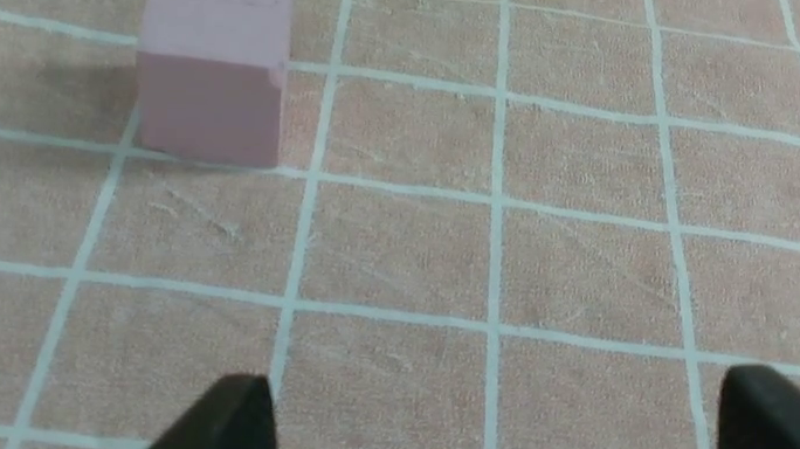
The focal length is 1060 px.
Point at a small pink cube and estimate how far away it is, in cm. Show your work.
Pixel: (213, 34)
Opposite edges: (136, 60), (286, 73)
Size in the image = sqrt((286 - 136)^2 + (73 - 60)^2) = 151 px
Actual size ≈ 3.5 cm
Depth = focal length * actual size / size in the image = 1060 * 3.5 / 151 = 24.6 cm
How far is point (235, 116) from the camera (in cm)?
26.1
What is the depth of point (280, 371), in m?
0.235
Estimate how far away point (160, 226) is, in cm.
25.6
